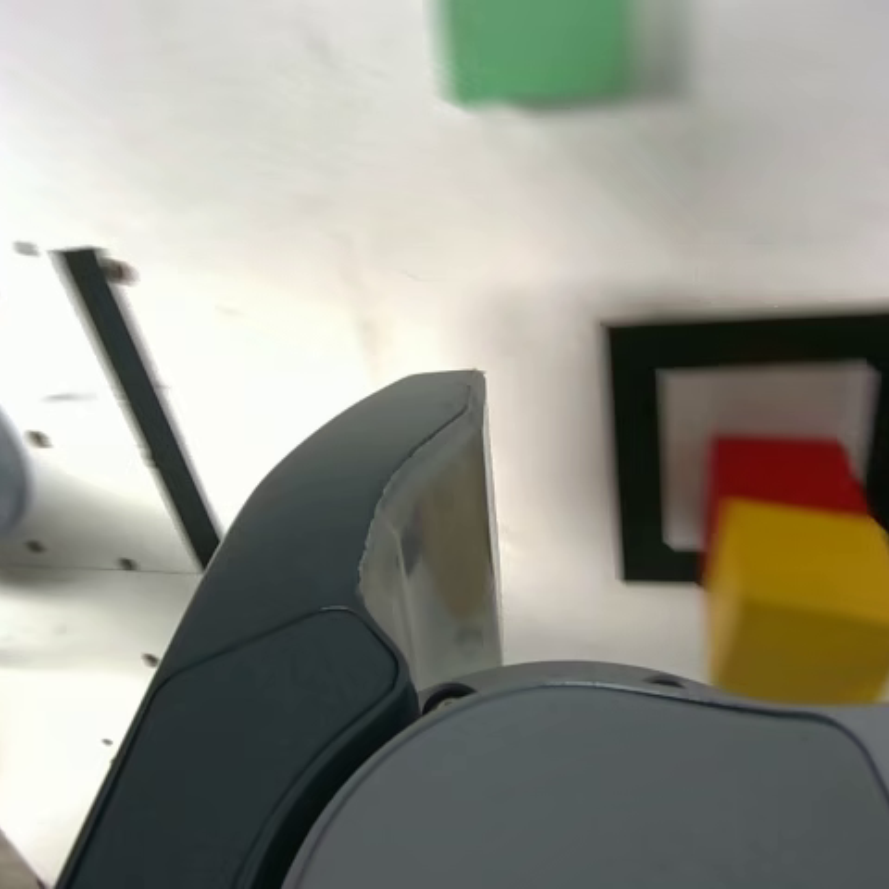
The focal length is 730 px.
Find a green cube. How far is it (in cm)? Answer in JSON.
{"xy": [515, 50], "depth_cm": 15.6}
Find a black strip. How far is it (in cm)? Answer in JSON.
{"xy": [84, 273], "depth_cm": 26.0}
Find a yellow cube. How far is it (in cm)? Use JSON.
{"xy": [812, 621], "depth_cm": 17.2}
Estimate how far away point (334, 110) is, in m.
0.211
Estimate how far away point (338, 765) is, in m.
0.063
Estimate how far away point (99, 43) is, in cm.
21.6
